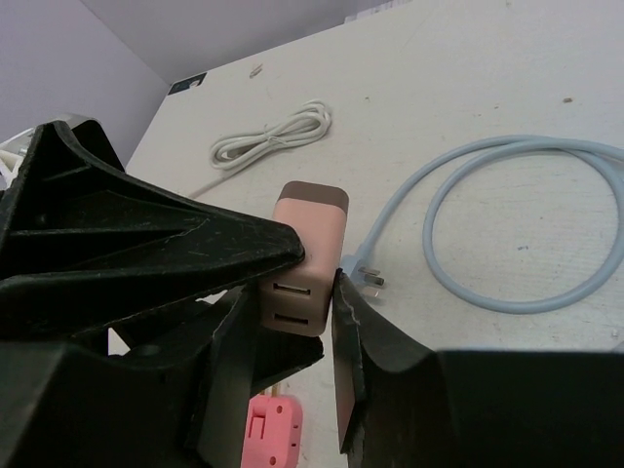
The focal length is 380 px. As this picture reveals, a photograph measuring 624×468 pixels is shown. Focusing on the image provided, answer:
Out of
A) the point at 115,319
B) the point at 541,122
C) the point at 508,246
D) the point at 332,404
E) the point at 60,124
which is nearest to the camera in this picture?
the point at 332,404

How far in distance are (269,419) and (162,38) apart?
0.723 meters

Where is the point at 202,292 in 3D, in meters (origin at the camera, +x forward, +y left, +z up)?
(0.109, 0.031, -0.015)

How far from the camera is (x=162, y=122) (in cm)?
74.1

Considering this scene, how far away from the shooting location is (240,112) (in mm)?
598

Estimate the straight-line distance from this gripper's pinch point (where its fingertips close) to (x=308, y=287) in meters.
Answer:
0.026

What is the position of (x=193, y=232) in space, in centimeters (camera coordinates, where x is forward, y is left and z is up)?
(11.6, 3.6, 0.2)

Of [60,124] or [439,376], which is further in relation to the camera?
[60,124]

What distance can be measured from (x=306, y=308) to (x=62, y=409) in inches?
3.96

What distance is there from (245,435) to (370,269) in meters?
0.232

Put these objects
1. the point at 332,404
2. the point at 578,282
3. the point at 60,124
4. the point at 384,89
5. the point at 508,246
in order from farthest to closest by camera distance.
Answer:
the point at 384,89, the point at 508,246, the point at 578,282, the point at 60,124, the point at 332,404

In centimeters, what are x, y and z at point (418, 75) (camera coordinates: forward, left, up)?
(42.7, -12.0, 18.5)

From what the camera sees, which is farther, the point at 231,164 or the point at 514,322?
the point at 231,164

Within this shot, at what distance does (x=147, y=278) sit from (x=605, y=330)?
26.3 centimetres

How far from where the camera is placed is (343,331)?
9.1 centimetres

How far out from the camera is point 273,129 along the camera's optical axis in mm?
471

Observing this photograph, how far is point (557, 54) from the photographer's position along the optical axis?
345mm

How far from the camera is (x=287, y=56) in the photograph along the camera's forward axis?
1.990ft

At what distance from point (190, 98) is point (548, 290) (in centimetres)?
68.1

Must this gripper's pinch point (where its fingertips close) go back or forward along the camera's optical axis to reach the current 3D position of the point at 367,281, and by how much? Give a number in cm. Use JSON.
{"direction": "forward", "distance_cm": 17.7}

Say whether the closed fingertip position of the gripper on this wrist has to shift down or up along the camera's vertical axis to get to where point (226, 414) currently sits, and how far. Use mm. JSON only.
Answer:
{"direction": "down", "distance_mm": 20}

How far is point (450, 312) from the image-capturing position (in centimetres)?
28.5

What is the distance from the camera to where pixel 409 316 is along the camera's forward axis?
300 mm

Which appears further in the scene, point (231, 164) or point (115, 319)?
point (231, 164)

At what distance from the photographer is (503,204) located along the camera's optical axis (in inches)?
11.94

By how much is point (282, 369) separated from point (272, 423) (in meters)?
0.172

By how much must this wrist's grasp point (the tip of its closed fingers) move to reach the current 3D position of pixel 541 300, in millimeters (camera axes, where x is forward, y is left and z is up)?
(103, -159, -24)
